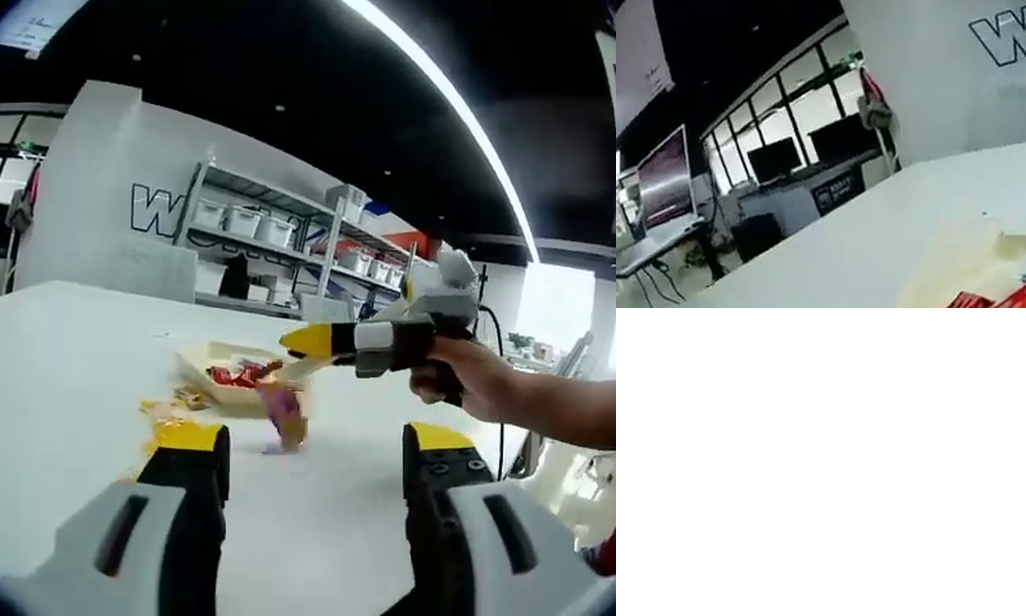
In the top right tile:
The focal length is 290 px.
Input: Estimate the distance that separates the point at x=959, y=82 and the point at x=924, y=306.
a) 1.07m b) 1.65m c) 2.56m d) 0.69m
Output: c
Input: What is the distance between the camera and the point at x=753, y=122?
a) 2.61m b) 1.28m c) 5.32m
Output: c
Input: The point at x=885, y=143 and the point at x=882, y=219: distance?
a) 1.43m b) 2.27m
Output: b
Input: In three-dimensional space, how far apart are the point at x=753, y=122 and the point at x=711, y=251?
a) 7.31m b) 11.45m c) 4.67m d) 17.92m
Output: c
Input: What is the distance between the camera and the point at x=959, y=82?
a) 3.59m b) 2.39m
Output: b
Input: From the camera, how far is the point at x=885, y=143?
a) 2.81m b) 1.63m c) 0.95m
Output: a
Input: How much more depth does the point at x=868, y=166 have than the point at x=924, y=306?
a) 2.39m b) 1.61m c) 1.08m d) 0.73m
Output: a
